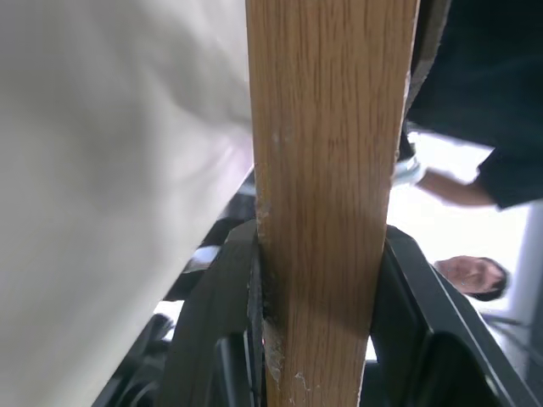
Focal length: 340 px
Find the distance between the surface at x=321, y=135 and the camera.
2.6 in

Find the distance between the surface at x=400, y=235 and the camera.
3.0 in

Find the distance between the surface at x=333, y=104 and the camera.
2.5 in

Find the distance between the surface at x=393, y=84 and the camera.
2.4 in

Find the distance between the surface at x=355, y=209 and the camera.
2.7 in

